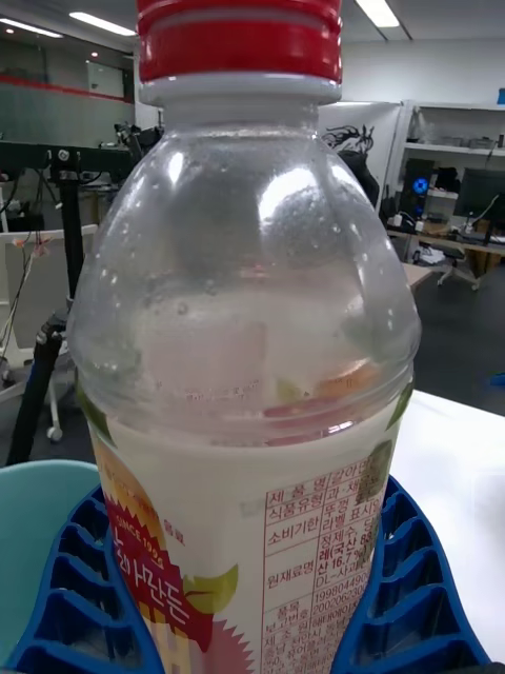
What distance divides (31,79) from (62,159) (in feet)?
24.144

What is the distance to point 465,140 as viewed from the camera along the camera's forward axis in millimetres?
5393

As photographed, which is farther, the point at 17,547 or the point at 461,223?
the point at 461,223

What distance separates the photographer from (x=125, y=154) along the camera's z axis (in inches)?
27.75

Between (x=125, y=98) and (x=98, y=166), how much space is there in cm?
781.3

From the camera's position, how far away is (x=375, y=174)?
5.574 metres

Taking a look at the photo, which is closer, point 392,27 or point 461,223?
point 461,223

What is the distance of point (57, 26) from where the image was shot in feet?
20.153

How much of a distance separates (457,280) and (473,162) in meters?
1.820

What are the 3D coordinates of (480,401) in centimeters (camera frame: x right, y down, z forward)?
(141.5, 38.6, 252.7)

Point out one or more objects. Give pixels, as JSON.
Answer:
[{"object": "bottle", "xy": [248, 347]}]

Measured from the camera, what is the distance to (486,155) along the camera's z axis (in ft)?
17.287

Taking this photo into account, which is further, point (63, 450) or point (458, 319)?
point (458, 319)

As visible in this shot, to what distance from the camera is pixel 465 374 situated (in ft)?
9.276

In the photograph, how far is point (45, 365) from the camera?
2.608 feet

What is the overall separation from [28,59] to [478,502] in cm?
802.8

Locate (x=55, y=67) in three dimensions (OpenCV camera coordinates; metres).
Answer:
(-3.066, -4.255, 6.418)

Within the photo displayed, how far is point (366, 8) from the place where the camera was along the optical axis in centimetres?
476.1
